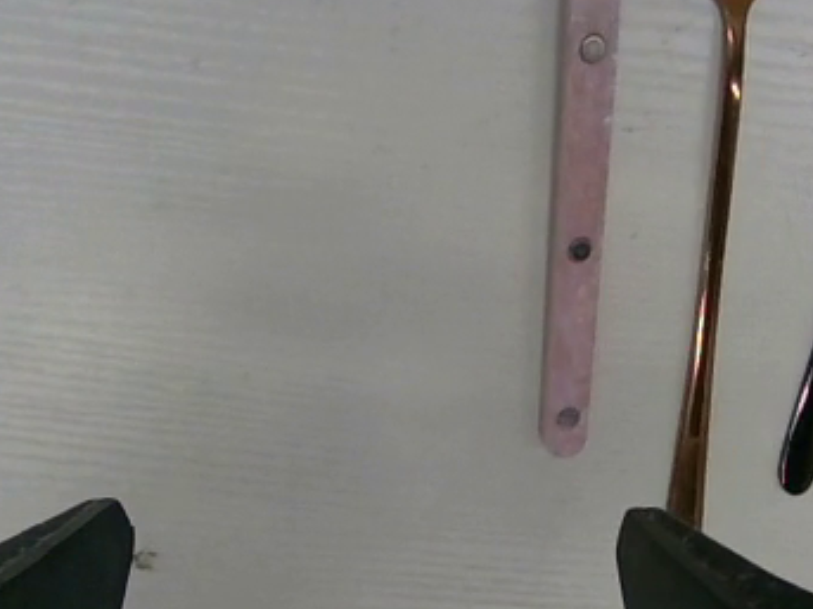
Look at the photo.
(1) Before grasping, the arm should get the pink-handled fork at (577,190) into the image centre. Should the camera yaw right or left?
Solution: Right
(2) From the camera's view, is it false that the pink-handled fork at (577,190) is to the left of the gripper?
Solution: Yes
